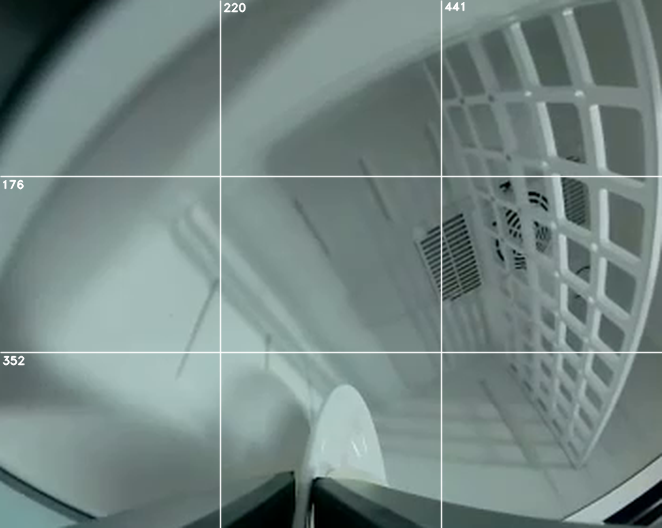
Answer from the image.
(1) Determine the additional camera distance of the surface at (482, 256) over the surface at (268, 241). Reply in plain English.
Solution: 3.6 cm more distance.
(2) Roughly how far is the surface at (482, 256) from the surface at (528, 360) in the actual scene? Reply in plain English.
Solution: Just about 11.7 cm.
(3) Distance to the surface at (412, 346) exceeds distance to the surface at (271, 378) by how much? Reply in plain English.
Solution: It's 12.0 cm farther away.
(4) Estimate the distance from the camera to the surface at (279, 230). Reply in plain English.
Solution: The camera is 23.9 cm from the surface at (279, 230).
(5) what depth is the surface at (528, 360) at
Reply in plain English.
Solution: It's 24.9 cm away.
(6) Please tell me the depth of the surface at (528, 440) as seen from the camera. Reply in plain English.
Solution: Around 23.6 cm.
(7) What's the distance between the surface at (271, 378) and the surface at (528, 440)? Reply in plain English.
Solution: They're about 28.5 cm apart.
